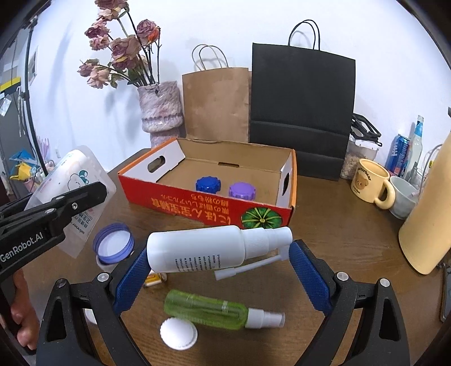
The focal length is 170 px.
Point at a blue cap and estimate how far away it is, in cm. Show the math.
Pixel: (210, 184)
Endpoints: (195, 182), (220, 186)
Size in pixels = √((220 − 195)² + (186 − 182)²) = 25 px
Actual size ≈ 5.3 cm
Distance = focal length × actual size / size in pixels = 170 × 5.3 / 25 = 36.0 cm
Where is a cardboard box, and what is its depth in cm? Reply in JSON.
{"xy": [151, 172], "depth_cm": 38.7}
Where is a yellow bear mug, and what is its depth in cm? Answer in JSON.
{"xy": [370, 182], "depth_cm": 28.7}
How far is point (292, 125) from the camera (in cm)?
36.0
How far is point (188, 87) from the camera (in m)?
0.437
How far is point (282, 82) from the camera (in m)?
0.314
